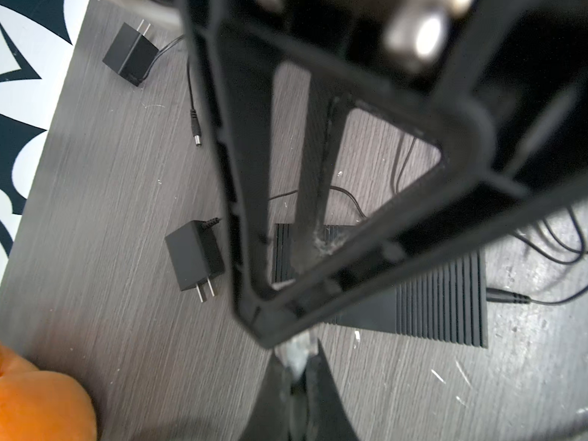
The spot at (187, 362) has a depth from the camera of 9.6 inches.
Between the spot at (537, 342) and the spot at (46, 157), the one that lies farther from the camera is the spot at (46, 157).
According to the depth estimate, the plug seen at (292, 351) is 3.2 inches from the camera.
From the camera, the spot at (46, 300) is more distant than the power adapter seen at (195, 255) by 3.8 inches.
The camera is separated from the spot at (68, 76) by 13.5 inches.
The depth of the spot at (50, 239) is 12.8 inches.
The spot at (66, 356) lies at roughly 11.7 inches from the camera.
